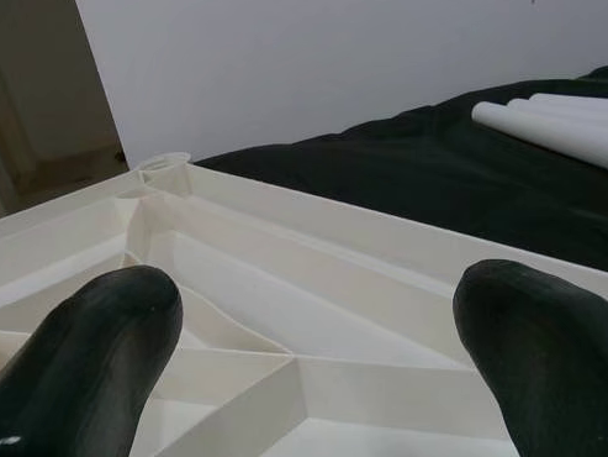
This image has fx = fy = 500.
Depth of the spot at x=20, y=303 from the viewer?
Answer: The spot at x=20, y=303 has a depth from the camera of 28.4 cm.
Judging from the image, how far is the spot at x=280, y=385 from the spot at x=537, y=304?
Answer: The distance separating the spot at x=280, y=385 and the spot at x=537, y=304 is roughly 13.7 cm.
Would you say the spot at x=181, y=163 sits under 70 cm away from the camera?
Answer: Yes
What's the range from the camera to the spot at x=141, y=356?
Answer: The distance from the camera to the spot at x=141, y=356 is 7.9 cm.
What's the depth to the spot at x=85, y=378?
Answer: From where the picture was taken, the spot at x=85, y=378 is about 6.2 cm away.
